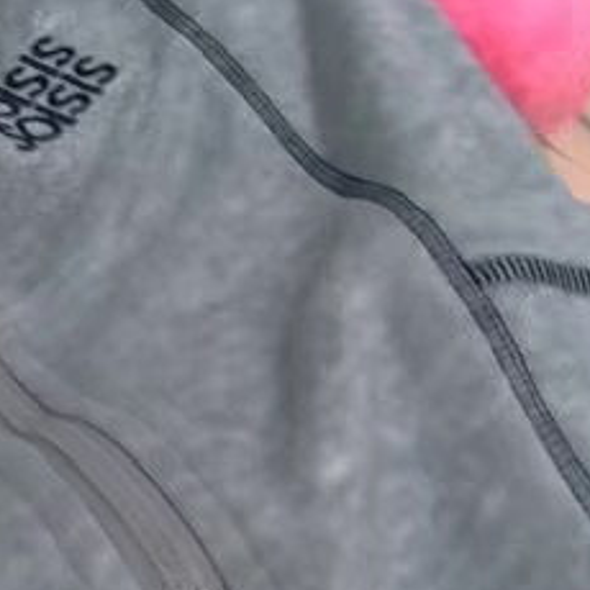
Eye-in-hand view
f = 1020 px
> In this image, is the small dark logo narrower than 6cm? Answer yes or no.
yes
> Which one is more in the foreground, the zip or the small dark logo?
the zip
